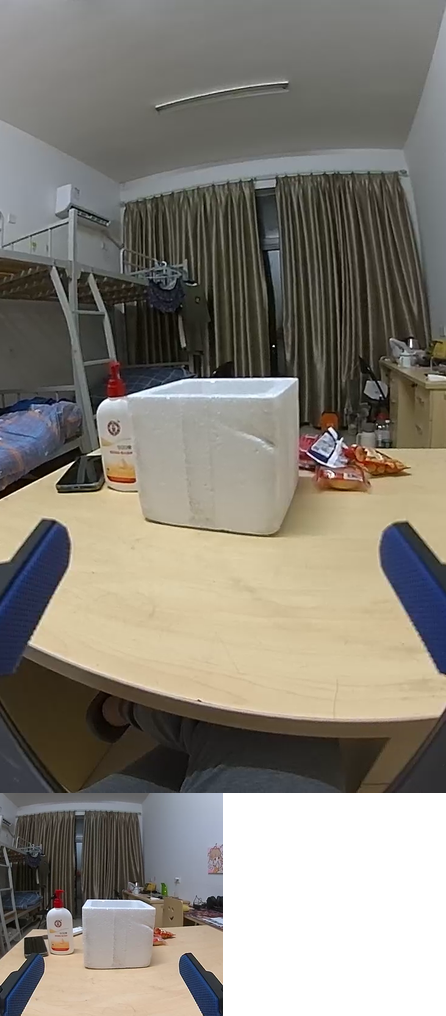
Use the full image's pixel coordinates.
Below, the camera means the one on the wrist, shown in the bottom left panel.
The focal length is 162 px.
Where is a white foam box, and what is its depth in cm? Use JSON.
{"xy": [118, 933], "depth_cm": 37.9}
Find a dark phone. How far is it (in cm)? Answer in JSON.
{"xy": [36, 946], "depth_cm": 48.6}
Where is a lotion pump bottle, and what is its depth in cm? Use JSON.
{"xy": [59, 927], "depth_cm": 45.0}
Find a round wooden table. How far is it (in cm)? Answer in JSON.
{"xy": [110, 1000], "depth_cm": 27.8}
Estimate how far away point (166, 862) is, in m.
2.628
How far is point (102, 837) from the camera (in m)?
3.650
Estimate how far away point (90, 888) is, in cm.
378.5
